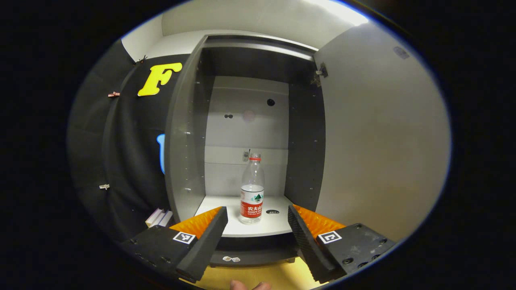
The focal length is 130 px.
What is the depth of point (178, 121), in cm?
23.3
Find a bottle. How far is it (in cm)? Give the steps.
Pixel: (253, 177)
Edges: (240, 188), (264, 189)
Span in the image = sqrt((264 - 240)^2 + (189 - 188)^2) = 24 px
True span ≈ 5.9 cm
Depth = focal length * true span / span in the image = 130 * 5.9 / 24 = 32.0 cm
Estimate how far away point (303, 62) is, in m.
0.33
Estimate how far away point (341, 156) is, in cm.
23.3
